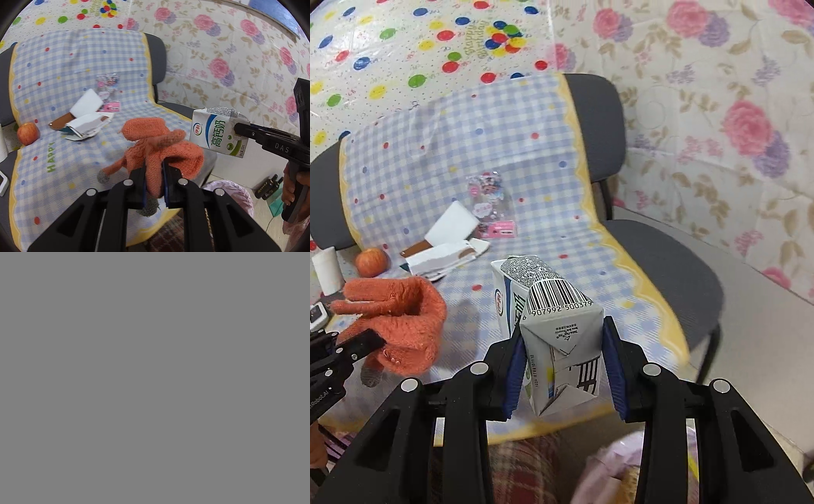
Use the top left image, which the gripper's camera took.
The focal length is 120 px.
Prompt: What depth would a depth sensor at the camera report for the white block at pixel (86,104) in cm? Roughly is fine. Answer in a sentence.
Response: The range from the camera to the white block at pixel (86,104) is 33 centimetres.

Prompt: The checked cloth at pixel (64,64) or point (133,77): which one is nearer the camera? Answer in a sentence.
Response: Between the checked cloth at pixel (64,64) and point (133,77), the one closer to the camera is the checked cloth at pixel (64,64).

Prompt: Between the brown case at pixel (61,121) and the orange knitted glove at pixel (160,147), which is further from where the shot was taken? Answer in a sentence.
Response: From the camera's viewpoint, the farther of the orange knitted glove at pixel (160,147) and the brown case at pixel (61,121) is the brown case.

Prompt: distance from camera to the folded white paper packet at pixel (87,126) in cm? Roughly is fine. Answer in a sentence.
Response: The folded white paper packet at pixel (87,126) lies at roughly 27 centimetres from the camera.

